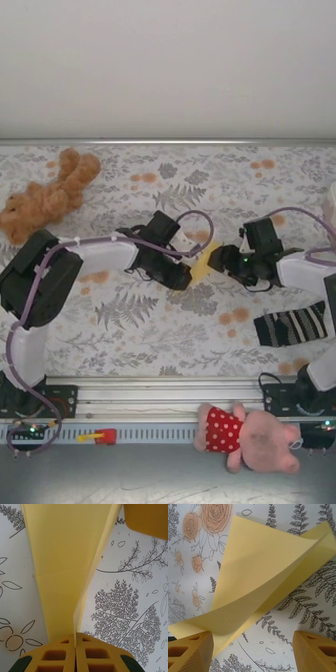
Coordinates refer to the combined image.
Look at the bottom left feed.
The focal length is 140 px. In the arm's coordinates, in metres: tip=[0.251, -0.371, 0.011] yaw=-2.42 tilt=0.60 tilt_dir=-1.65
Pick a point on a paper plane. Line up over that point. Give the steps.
Paper plane: pixel (64, 567)
Spot straight below the gripper: (73, 638)
Offset right in the image ≈ -0.007 m
Offset up in the image ≈ 0.048 m
Image right, in the arm's axes = (cos(yaw), sin(yaw)) = (cos(-2.42), sin(-2.42)) = (-0.751, -0.661)
Image up, in the arm's axes = (-sin(yaw), cos(yaw)) = (0.661, -0.751)
Move = offset right × image right + offset up × image up = -0.007 × (-0.751, -0.661) + 0.048 × (0.661, -0.751) = (0.037, -0.031) m
New position = tip + move = (0.251, -0.371) + (0.037, -0.031) = (0.288, -0.402) m
Distance to move = √(0.037² + (-0.031)²) = 0.048 m
Lined up before moving (within 0.02 m)? 0.048 ≥ 0.02, so no
